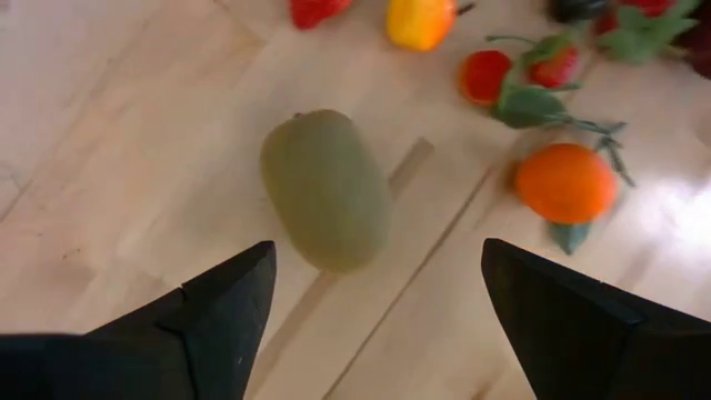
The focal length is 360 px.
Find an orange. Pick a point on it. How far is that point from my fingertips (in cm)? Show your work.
Where the fingertips would meet: pixel (386, 260), depth ≈ 10.9 cm
Orange: pixel (566, 183), depth ≈ 17.0 cm
Ahead = object depth - fingertip depth = 17.0 - 10.9 = 6.1 cm
Right of the fingertips ≈ 9.1 cm
Down from the fingertips ≈ -2.6 cm
Straight-line distance = √(ahead² + right² + down²) = √(6.1² + 9.1² + (-2.6)²) = 11.3 cm
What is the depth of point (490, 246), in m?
0.103
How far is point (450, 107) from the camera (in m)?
0.191
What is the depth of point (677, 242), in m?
0.232
